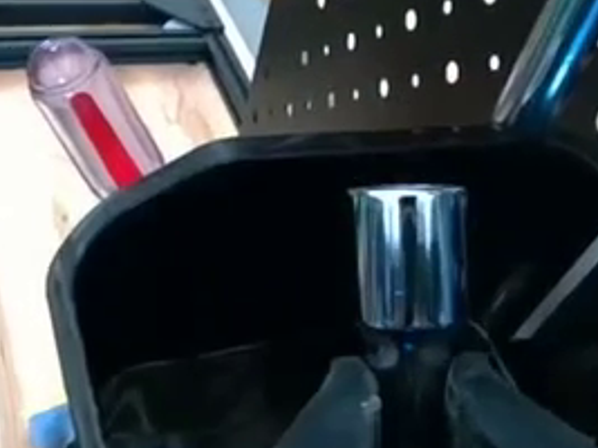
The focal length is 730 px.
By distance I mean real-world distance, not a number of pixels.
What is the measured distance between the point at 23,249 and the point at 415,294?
40.4 centimetres

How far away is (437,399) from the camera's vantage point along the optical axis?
9.7 cm

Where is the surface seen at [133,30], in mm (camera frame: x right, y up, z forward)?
(-134, 157, 609)

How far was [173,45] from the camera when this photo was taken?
611mm

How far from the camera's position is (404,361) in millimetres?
99

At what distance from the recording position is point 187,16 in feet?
2.06

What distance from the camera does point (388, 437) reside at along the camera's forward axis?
3.81 inches

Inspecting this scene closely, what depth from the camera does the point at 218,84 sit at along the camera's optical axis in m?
0.61

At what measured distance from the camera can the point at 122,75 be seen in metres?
0.59

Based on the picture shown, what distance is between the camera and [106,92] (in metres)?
0.25

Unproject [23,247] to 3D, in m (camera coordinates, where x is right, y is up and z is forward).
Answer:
(-0.170, -0.015, 0.458)

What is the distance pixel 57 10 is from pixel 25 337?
30.1 cm

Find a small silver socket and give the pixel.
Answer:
[408,258]
